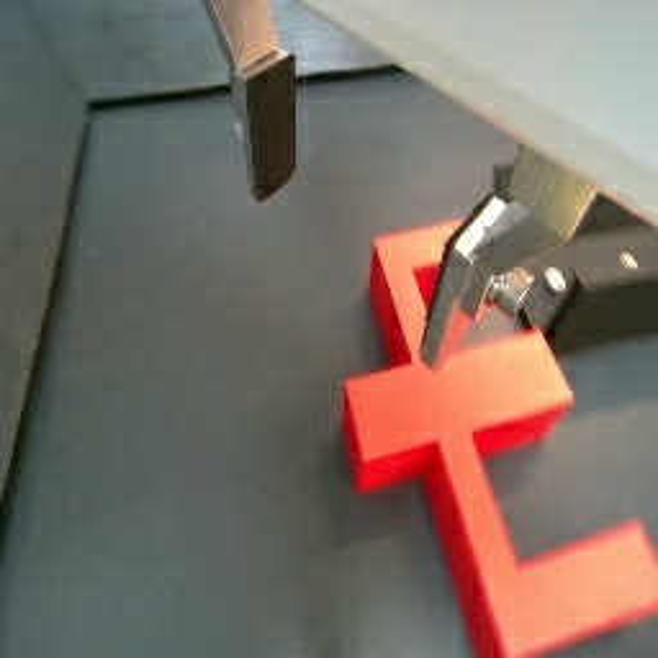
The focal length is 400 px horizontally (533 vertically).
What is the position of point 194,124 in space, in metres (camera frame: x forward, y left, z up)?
(0.323, 0.103, 0.125)

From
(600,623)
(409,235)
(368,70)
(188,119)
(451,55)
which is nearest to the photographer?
(451,55)

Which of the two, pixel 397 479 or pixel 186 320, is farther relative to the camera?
pixel 186 320

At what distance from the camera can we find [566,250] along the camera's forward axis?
255 millimetres

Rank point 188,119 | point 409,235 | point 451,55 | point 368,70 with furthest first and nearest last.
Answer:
1. point 368,70
2. point 188,119
3. point 409,235
4. point 451,55

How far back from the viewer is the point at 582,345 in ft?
0.728

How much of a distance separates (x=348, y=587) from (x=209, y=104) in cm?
29.8

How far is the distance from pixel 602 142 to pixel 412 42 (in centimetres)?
3.3

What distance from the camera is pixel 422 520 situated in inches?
7.34

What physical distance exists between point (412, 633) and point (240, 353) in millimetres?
134

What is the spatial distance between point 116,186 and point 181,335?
119mm

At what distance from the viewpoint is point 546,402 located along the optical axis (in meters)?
0.180

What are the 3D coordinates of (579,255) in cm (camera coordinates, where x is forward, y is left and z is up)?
(25.3, -16.4, 3.6)

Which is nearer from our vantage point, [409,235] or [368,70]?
[409,235]

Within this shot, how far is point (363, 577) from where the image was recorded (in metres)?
0.175

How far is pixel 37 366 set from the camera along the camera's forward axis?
0.222 metres

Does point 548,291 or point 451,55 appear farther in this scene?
point 548,291

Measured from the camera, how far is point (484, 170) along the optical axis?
301 millimetres

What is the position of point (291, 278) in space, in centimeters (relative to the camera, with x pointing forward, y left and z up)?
(25.1, 1.8, 2.5)

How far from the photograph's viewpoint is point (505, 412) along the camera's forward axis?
0.583 feet

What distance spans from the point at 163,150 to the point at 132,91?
0.060 m

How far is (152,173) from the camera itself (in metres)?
0.295

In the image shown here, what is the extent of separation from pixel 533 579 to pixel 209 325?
183 millimetres
